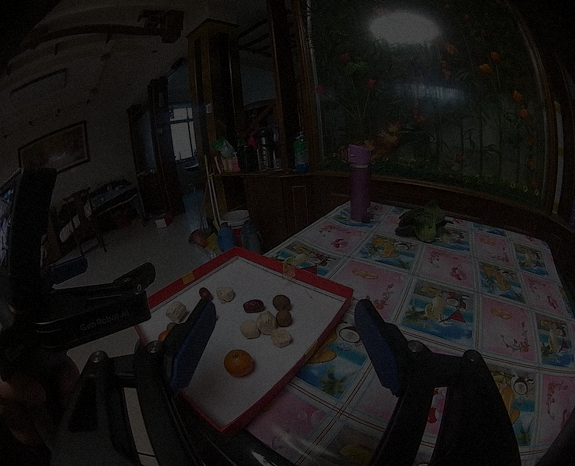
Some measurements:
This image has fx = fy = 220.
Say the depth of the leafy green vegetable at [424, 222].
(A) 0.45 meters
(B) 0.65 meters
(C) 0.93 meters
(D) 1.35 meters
(A)
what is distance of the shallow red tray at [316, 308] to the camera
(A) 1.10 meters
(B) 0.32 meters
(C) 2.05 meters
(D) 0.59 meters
(B)
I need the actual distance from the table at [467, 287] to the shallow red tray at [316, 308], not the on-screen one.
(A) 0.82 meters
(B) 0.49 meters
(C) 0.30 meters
(C)
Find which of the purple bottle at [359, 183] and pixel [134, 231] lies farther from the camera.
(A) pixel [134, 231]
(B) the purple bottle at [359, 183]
(A)
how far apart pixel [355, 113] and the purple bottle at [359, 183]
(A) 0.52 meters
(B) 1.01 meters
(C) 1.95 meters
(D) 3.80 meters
(B)
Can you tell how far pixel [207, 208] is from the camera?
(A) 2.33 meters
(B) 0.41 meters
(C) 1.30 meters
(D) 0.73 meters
(A)
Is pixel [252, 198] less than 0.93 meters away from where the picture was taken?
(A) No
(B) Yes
(A)
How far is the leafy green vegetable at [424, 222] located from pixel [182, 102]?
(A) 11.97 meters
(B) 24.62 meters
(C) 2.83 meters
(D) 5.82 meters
(D)
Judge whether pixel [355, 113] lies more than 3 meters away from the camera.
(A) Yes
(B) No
(B)
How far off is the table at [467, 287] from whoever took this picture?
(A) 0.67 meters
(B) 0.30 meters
(B)
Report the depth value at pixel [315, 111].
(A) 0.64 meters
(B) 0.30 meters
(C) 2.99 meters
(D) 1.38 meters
(D)
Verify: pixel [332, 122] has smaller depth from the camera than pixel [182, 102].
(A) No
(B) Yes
(B)
